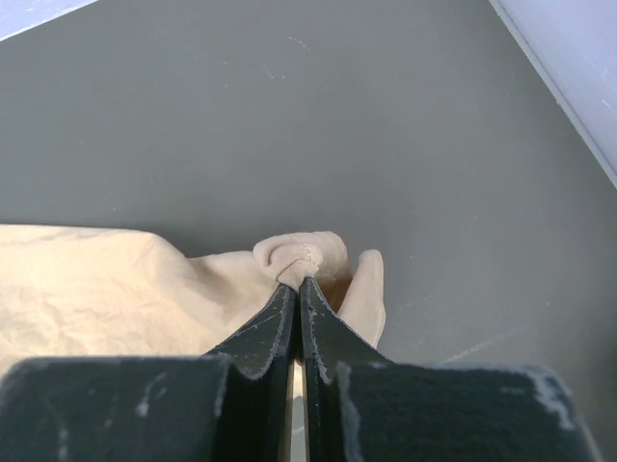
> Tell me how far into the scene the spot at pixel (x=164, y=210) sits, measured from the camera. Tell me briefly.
Maybe 38.3cm.
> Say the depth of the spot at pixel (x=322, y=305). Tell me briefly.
It's about 11.0cm away.
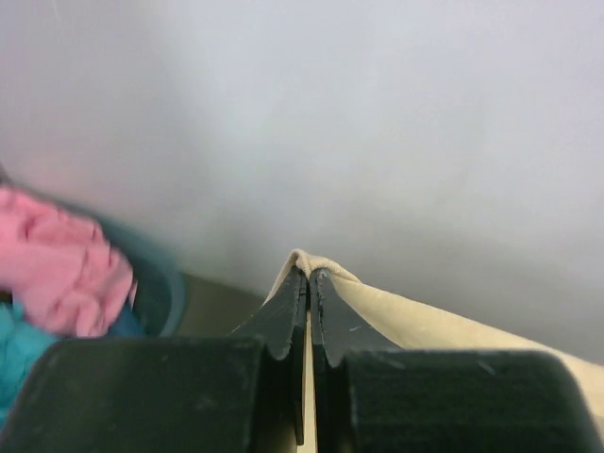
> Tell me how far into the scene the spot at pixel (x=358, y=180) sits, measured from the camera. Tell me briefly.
Maybe 30.6cm.
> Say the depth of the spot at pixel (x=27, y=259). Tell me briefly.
It's about 37.5cm away.
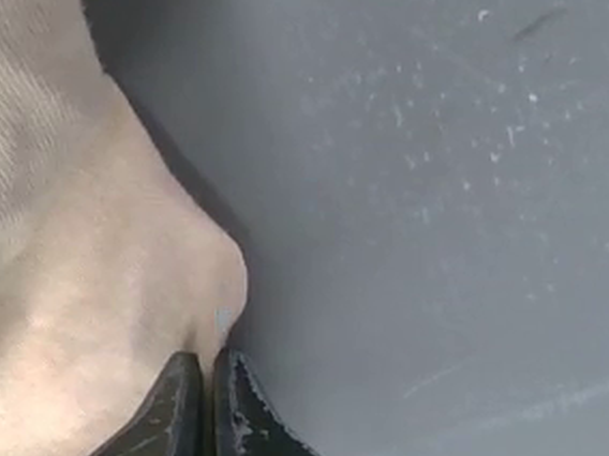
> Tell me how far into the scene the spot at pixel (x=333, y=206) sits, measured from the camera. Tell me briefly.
Maybe 14.2cm.
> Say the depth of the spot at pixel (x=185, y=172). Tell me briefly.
It's about 13.9cm away.
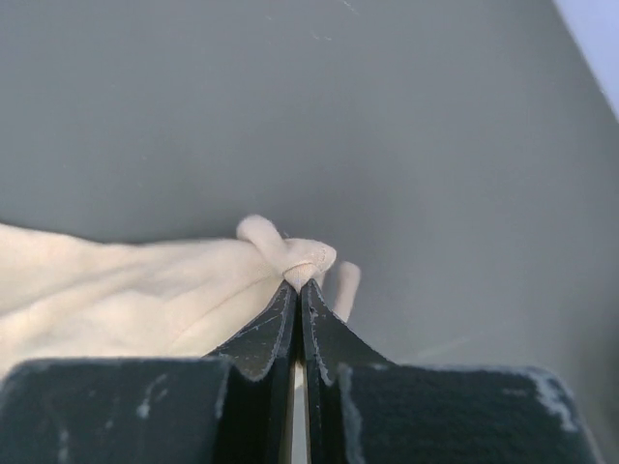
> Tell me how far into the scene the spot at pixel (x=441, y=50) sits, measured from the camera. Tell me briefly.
Maybe 39.4cm.
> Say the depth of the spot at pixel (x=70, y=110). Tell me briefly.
It's about 38.3cm away.
